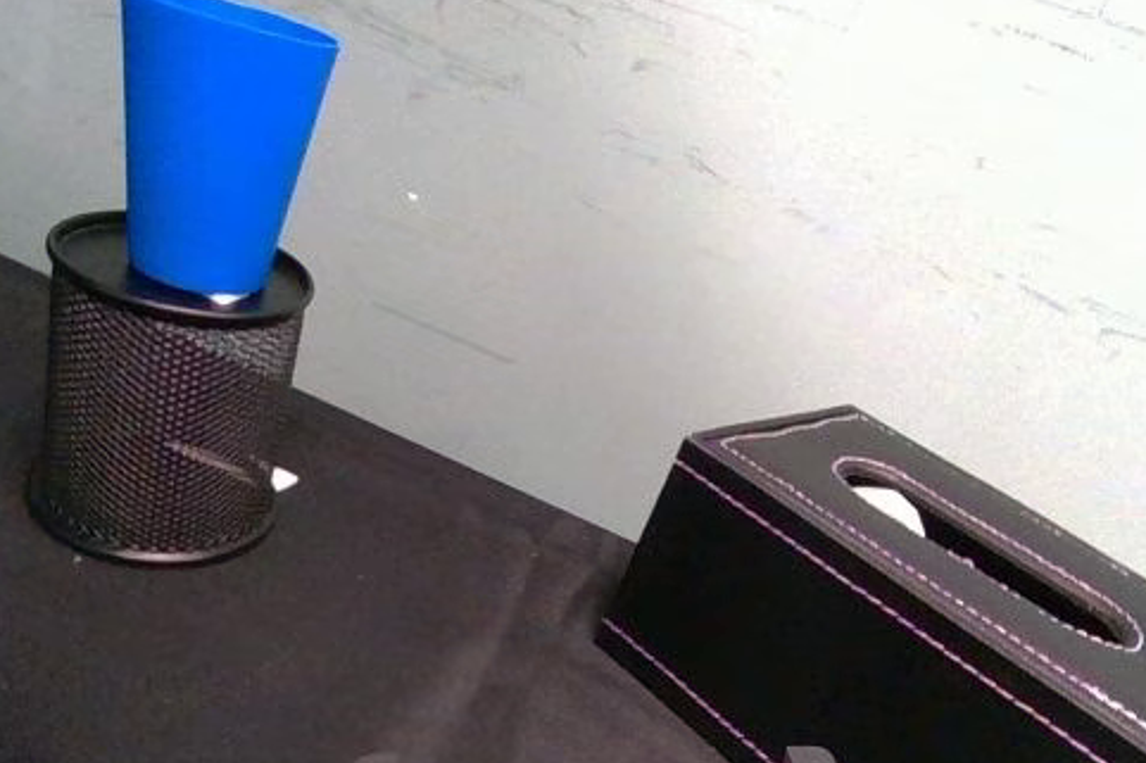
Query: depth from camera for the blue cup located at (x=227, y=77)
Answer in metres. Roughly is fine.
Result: 0.26 m
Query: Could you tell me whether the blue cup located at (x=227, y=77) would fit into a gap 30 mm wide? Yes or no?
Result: no
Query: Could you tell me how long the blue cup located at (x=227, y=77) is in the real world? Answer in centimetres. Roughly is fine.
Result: 9 cm
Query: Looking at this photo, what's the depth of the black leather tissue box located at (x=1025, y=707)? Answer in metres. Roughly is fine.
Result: 0.25 m
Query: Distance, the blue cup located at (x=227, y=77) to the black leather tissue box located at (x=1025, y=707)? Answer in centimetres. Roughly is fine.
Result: 28 cm
